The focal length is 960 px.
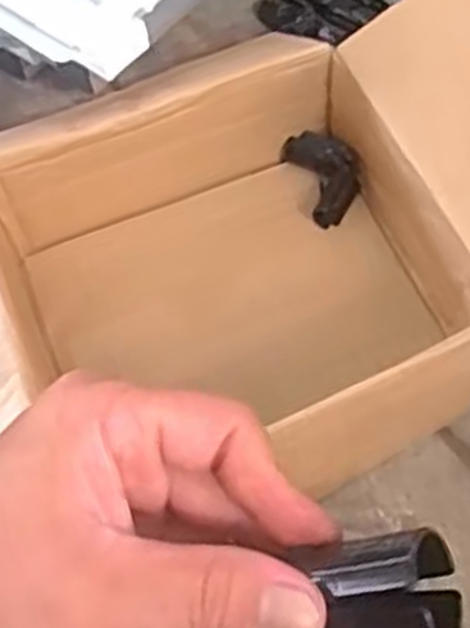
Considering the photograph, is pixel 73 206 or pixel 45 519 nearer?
pixel 45 519

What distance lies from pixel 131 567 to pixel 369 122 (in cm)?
57.2

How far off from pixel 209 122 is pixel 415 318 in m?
0.243

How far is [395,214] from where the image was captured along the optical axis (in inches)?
31.51

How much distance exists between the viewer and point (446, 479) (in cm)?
75.0

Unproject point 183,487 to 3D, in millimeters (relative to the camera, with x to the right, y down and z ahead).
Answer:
(-16, 54, 307)

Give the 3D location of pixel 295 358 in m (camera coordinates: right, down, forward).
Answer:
(0.051, 0.037, 0.818)

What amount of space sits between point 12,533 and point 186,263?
0.568m

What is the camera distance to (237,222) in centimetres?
84.9

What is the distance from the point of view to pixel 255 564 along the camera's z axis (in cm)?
27.8

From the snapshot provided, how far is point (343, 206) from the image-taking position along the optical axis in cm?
84.1

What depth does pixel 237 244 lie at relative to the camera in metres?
0.838

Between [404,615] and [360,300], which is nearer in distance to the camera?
[404,615]

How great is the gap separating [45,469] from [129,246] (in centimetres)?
57.8

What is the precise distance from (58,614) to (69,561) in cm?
1.3

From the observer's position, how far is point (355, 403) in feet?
2.130

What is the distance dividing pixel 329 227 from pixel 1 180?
282mm

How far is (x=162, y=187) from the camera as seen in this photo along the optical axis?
849 mm

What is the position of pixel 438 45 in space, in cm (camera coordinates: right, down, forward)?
(16.0, -21.0, 72.9)

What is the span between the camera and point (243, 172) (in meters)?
0.873

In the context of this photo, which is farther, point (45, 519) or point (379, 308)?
point (379, 308)
